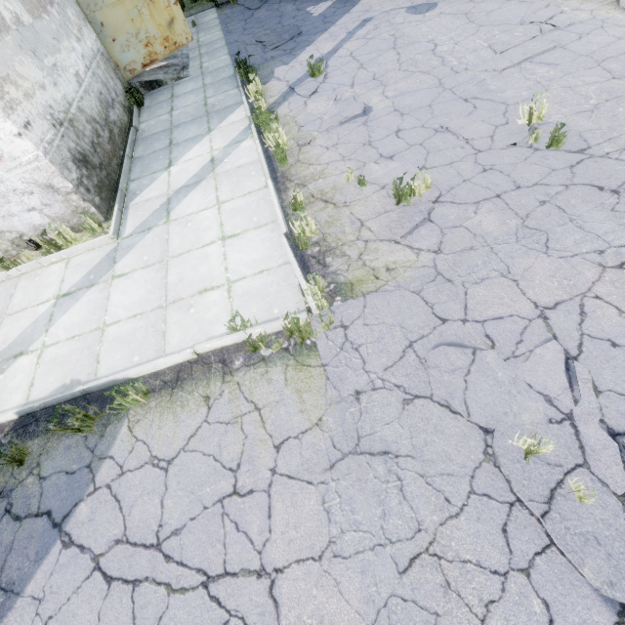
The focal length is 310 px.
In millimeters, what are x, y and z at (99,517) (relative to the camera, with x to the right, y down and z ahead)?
(-2190, 2100, 3207)

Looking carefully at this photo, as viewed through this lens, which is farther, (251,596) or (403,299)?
(403,299)

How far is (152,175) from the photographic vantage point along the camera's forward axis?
272 inches

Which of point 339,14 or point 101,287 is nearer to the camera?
point 101,287

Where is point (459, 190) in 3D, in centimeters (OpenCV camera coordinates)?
(218, -180, 462)

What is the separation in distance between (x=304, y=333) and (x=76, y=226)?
551 cm

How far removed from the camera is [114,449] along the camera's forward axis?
3.57m

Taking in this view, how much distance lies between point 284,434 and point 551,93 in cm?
708

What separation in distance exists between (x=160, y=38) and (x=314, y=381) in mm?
12286

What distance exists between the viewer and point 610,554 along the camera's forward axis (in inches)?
88.7

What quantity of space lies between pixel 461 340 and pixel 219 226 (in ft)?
13.8

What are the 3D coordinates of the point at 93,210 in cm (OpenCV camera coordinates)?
(-420, -196, 599)

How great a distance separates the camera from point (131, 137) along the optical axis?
796 centimetres

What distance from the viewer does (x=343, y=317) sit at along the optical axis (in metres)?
3.87

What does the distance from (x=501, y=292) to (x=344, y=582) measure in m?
3.26

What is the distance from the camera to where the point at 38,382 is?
14.3ft

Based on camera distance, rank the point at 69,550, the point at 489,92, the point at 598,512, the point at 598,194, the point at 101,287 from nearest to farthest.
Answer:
1. the point at 598,512
2. the point at 69,550
3. the point at 598,194
4. the point at 101,287
5. the point at 489,92

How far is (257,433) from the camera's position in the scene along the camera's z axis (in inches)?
131

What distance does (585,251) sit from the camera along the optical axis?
3.65m

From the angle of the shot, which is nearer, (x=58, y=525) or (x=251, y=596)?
(x=251, y=596)

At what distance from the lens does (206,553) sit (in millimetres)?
2834

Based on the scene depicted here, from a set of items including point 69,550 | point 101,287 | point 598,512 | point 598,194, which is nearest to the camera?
point 598,512

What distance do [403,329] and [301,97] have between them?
6.68 m
